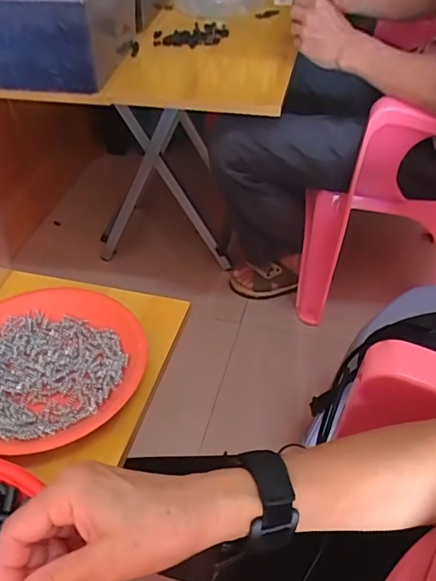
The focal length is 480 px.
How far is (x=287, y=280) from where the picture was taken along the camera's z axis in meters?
1.278

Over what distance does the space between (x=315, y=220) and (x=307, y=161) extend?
179mm

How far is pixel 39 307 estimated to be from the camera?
1.665 ft

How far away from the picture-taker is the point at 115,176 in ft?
6.116

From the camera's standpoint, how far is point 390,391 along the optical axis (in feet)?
1.515

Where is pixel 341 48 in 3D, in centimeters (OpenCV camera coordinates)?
(20.6, -38.8, 92.4)

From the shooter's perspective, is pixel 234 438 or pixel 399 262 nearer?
pixel 234 438

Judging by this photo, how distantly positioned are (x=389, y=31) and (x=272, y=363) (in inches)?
28.63

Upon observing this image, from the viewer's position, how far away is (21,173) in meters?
1.594

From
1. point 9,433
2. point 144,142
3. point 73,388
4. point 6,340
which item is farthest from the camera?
point 144,142

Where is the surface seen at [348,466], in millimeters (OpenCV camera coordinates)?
(84, 115, 293)

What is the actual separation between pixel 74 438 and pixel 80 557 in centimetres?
16.0

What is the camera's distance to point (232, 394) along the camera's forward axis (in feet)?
3.708

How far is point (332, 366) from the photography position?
3.724ft

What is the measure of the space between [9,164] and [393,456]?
151.3 cm

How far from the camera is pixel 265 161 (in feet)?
3.163

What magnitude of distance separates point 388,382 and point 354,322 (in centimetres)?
75.7

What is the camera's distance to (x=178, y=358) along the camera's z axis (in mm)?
1167

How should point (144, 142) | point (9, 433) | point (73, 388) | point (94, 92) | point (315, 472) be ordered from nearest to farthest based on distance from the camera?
point (315, 472) → point (9, 433) → point (73, 388) → point (94, 92) → point (144, 142)

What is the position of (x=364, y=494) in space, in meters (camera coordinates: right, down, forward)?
(0.095, 0.133, 0.292)

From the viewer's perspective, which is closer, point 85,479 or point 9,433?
point 85,479

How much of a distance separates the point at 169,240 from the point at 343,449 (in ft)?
4.722

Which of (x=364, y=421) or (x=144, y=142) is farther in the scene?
(x=144, y=142)
